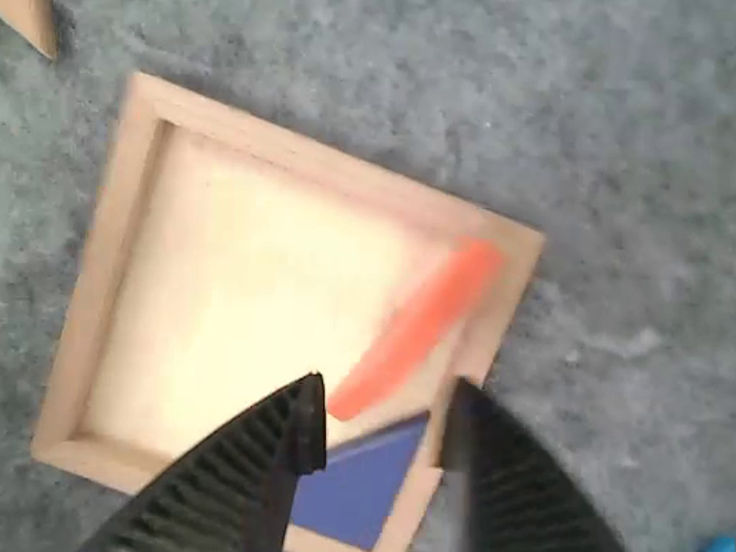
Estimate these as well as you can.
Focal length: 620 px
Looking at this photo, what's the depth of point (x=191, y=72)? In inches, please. 6.9 in.
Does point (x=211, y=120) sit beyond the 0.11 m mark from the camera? Yes.
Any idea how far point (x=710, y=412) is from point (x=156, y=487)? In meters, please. 0.168 m.
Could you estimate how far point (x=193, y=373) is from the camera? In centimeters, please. 19.3 cm.
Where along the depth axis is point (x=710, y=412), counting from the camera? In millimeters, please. 189 mm.
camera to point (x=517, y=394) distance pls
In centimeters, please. 19.1 cm.
